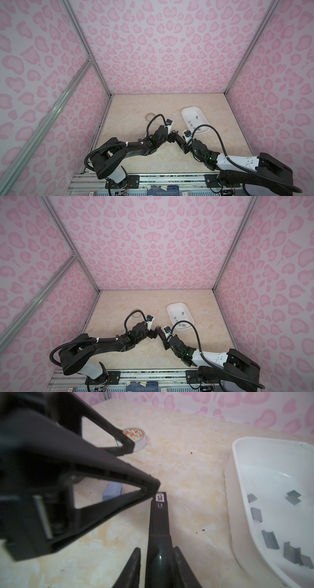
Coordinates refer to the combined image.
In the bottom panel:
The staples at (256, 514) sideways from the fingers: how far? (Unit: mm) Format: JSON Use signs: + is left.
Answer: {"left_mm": -177}
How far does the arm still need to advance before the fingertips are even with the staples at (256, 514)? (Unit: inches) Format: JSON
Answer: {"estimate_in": 3.5}
